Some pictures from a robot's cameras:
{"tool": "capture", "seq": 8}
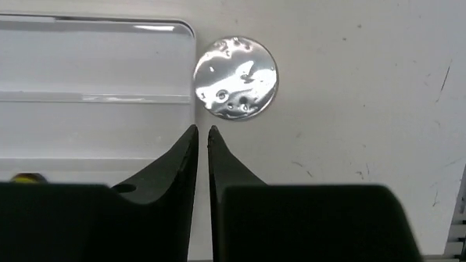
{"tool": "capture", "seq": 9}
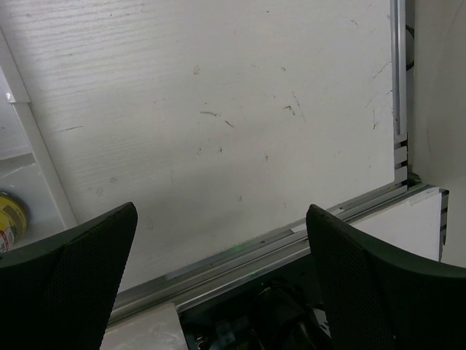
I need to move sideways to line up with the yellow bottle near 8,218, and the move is 14 cm left.
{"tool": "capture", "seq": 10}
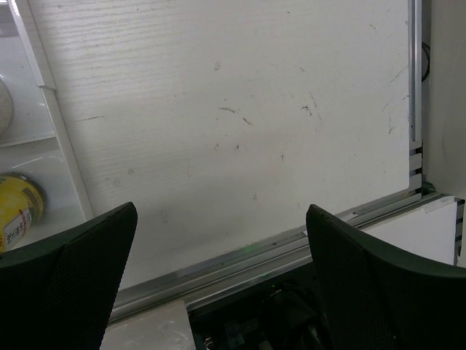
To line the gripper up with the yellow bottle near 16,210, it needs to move 13 cm left.
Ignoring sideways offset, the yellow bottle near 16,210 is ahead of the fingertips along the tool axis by 1 cm.
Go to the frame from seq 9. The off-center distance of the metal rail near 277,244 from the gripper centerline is 6 cm right.
